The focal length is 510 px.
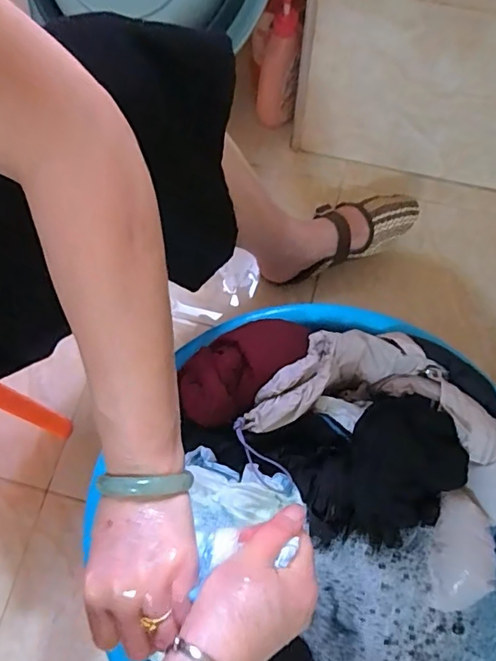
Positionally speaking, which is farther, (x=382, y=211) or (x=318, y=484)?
(x=382, y=211)

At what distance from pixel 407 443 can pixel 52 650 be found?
0.535 metres

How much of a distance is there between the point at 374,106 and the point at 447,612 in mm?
664

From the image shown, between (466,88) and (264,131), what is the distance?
1.090 ft

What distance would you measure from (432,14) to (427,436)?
1.599 feet

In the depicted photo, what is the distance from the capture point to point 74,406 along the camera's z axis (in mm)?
749

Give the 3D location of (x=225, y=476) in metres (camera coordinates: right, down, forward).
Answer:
(-0.024, 0.156, 0.521)

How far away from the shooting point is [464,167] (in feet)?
2.708

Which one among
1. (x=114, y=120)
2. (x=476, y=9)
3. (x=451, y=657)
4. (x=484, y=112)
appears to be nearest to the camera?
(x=114, y=120)

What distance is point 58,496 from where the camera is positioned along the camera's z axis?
0.689 m

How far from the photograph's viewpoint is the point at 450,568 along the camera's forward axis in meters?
0.497

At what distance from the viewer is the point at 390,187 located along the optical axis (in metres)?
0.860

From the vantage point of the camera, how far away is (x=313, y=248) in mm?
709

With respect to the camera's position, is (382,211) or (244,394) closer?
(244,394)

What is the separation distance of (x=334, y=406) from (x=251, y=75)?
67.3 centimetres

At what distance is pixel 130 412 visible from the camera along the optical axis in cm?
31.6

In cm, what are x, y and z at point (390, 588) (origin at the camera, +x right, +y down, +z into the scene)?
(14.8, 26.9, 50.6)

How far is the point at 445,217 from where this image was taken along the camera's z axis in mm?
833

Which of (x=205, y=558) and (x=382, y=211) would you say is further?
(x=382, y=211)

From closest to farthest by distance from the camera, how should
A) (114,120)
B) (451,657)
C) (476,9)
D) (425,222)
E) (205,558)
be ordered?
1. (114,120)
2. (205,558)
3. (451,657)
4. (476,9)
5. (425,222)

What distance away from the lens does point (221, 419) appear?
0.528 metres

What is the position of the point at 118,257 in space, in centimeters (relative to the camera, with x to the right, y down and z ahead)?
(-7.0, -3.8, 27.7)

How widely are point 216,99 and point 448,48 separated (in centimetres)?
39.6
